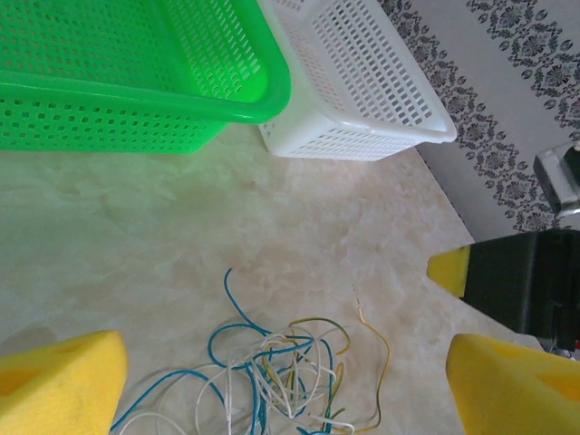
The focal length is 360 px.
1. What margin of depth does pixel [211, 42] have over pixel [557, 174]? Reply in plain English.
It's 10.6 centimetres farther away.
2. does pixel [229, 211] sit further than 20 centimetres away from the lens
Yep.
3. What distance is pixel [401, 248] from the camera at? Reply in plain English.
Roughly 43.6 centimetres from the viewpoint.
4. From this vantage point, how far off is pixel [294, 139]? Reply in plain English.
The depth is 33.8 centimetres.
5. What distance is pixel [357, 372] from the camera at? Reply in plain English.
About 30.7 centimetres.
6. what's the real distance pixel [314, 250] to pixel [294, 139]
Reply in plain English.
They're about 10.9 centimetres apart.
